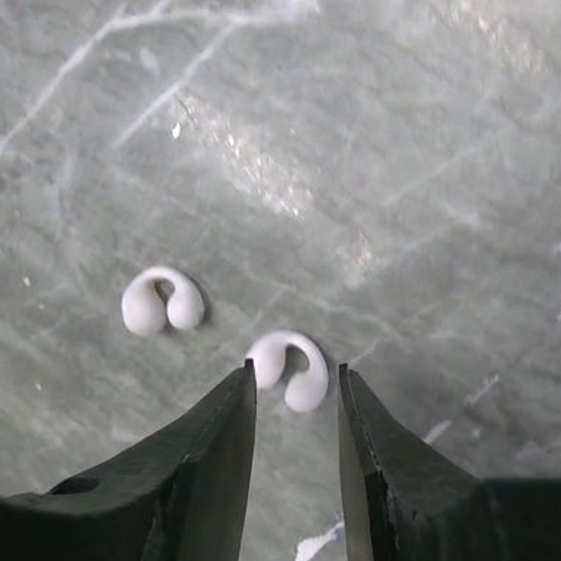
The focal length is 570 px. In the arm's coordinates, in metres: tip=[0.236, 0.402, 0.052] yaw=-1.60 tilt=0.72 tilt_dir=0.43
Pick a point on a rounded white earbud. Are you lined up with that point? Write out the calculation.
Rounded white earbud: pixel (306, 390)
Going straight down, the gripper lands at: (340, 344)
Error right in the image ≈ -0.009 m
Error up in the image ≈ -0.015 m
Image right, in the arm's axes = (cos(yaw), sin(yaw)) = (cos(-1.60), sin(-1.60)) = (-0.029, -1.000)
Image up, in the arm's axes = (-sin(yaw), cos(yaw)) = (1.000, -0.029)
Move = error right × image right + error up × image up = -0.009 × (-0.029, -1.000) + (-0.015) × (1.000, -0.029) = (-0.015, 0.009) m
Goal = tip + move = (0.236, 0.402) + (-0.015, 0.009) = (0.221, 0.411) m
Length of the move = √((-0.015)² + 0.009²) = 0.017 m
Lined up (within 0.02 m)? 0.017 < 0.02, so yes
